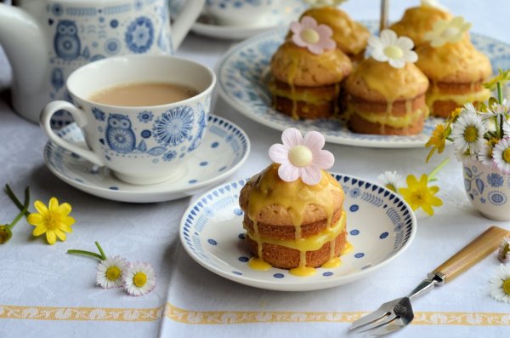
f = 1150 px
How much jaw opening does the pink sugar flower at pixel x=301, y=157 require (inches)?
1.6 inches wide.
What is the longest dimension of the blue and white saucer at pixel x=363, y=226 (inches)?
6.1 inches, roughly.
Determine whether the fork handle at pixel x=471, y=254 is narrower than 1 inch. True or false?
true
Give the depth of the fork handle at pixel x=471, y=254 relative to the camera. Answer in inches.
Estimated at 29.3 inches.
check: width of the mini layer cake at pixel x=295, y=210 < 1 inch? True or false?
false
